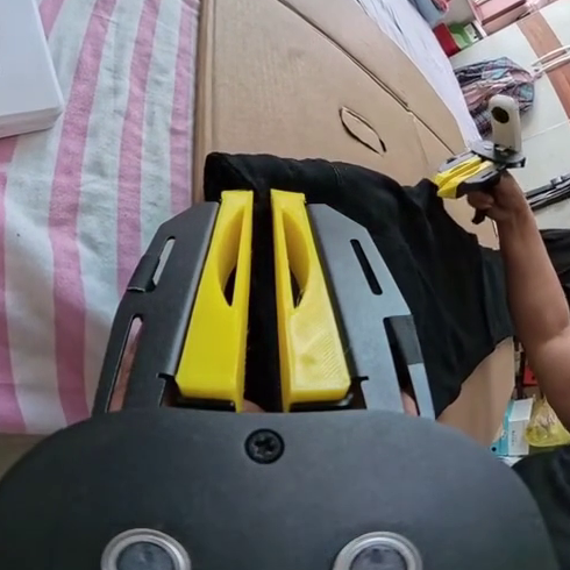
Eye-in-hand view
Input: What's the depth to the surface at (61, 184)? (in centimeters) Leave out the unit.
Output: 21
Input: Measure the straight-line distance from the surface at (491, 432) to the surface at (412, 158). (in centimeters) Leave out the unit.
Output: 100
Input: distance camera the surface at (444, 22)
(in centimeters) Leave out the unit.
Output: 322
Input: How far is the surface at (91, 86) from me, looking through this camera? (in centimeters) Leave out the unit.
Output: 23
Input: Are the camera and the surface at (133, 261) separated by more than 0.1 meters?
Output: Yep
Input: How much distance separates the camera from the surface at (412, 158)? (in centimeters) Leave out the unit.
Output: 79
